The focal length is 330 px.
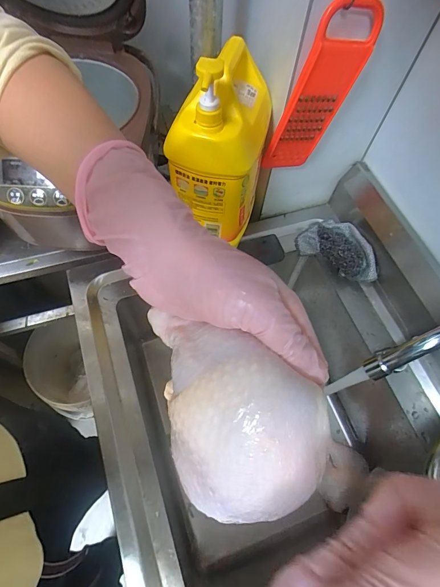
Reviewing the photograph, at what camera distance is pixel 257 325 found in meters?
0.16

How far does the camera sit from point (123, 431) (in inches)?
20.10

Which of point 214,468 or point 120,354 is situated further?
point 120,354

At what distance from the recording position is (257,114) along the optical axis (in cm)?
48.0

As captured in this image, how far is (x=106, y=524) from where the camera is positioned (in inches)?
42.95

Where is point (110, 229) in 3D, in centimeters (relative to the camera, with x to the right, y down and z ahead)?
(-6.2, -3.6, 18.7)

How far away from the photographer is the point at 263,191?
68.2 centimetres

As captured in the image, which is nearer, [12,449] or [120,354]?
[12,449]

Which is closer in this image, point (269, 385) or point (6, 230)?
point (269, 385)

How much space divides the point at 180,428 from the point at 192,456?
0.058ft

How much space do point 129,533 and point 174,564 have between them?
73mm

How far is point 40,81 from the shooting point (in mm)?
217

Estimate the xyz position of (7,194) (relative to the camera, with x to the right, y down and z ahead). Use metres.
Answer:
(-0.288, -0.134, 0.447)

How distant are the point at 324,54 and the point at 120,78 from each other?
13.70 inches

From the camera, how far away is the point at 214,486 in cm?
16.0

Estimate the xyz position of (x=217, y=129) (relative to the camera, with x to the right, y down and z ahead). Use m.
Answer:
(-0.003, -0.204, 0.411)

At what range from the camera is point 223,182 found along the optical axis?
1.535 ft

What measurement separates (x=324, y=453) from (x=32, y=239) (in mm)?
553

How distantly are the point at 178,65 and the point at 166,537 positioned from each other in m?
0.99

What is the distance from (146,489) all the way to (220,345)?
417 millimetres

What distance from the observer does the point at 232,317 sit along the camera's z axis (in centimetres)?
15.8

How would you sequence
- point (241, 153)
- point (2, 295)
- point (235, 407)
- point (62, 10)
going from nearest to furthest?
point (235, 407) → point (241, 153) → point (62, 10) → point (2, 295)

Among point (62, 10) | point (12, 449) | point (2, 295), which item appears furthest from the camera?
point (2, 295)
